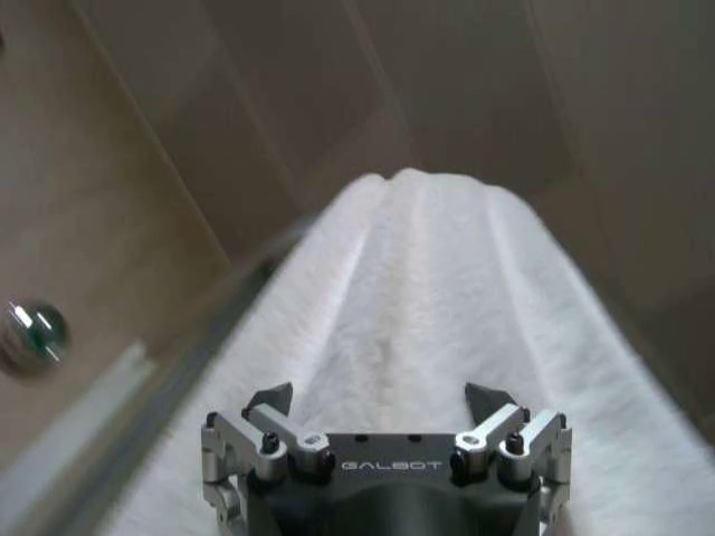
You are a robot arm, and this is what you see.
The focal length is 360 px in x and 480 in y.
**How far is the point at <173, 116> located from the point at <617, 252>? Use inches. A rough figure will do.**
44 in

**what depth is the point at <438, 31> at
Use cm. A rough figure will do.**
75 cm

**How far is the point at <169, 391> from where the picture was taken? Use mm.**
371 mm

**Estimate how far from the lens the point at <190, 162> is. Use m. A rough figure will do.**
1.00 m

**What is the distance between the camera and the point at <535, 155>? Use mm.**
778 mm

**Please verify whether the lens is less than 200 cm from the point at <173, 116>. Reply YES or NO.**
YES

